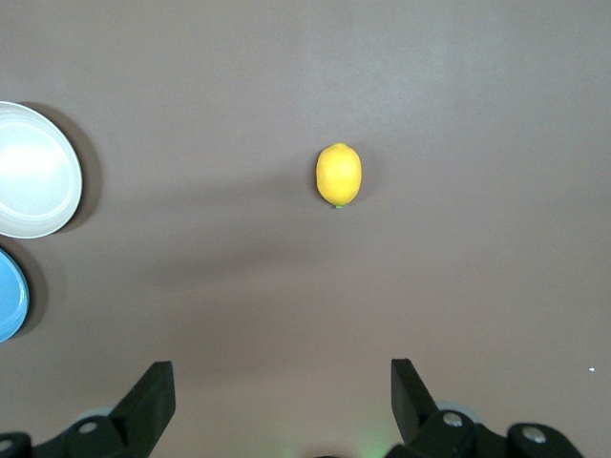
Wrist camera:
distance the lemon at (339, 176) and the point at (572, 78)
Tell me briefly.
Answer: Around 13.7 inches.
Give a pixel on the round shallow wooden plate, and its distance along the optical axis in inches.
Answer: I can't tell, because I don't see any round shallow wooden plate.
